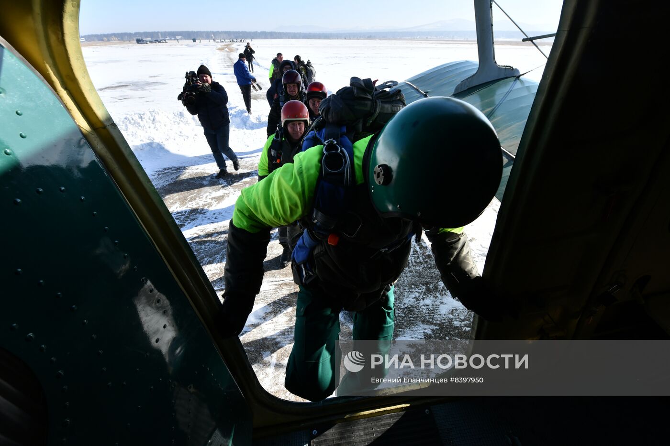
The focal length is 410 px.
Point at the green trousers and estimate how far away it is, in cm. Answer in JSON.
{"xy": [324, 345], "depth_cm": 112.9}
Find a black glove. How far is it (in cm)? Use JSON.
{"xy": [234, 313], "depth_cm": 99.9}
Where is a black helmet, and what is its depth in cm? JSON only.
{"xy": [435, 164], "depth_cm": 82.0}
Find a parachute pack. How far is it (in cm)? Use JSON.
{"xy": [362, 106], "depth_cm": 116.7}
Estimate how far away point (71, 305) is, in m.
0.623
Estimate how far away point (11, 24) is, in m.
0.660
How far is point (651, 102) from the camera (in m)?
0.780
